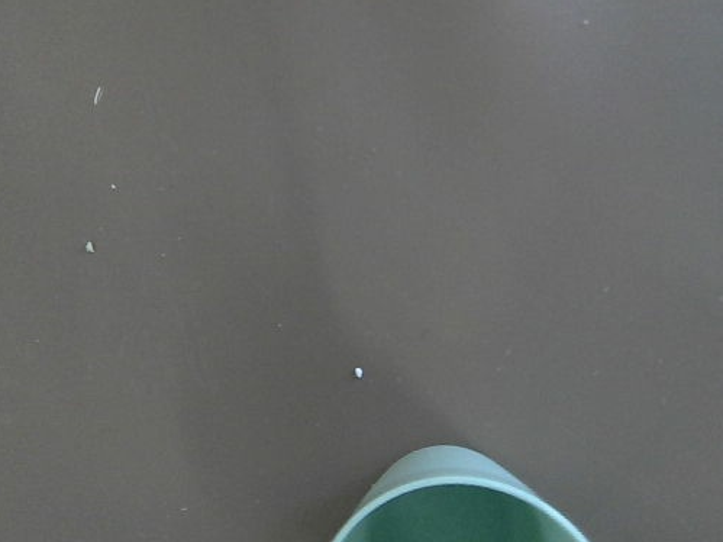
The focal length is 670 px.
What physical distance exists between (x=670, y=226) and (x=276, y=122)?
148mm

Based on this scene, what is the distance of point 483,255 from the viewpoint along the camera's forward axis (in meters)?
0.244

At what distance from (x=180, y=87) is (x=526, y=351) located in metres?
0.163

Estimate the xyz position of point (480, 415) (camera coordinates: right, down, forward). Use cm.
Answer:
(4.2, 5.1, 24.3)

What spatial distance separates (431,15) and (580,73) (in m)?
0.059

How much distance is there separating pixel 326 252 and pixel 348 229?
12 mm

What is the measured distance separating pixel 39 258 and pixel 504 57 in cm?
19.4

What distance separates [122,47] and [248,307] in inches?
4.40

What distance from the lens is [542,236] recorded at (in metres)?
0.242

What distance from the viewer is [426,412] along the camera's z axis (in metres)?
0.246

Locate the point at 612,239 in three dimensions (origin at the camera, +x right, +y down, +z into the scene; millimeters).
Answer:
(89, -11, 239)

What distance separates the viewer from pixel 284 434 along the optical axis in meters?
0.253

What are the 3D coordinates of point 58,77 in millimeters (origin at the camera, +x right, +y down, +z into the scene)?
(-118, -75, 260)

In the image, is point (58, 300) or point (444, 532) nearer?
point (444, 532)

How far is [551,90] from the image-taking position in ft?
0.795

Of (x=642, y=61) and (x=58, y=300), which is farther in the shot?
(x=58, y=300)

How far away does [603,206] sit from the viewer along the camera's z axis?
0.787 feet

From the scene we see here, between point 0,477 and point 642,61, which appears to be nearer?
point 642,61

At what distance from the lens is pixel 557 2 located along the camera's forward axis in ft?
0.796

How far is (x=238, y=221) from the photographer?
257 mm

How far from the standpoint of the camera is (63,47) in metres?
0.259
